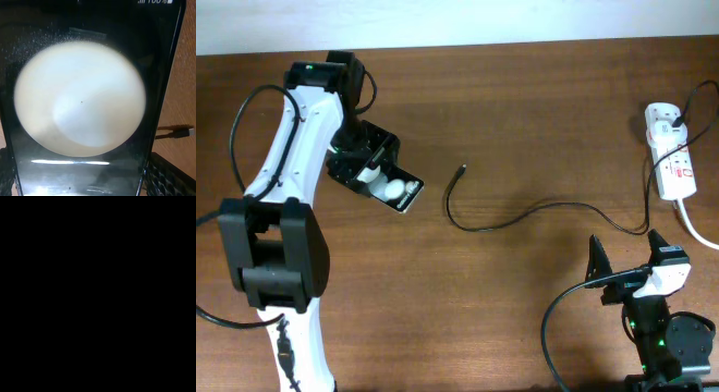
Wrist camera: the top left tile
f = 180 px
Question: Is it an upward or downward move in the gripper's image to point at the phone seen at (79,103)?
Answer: Camera frame says up.

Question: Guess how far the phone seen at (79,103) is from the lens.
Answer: 7.3cm, roughly.

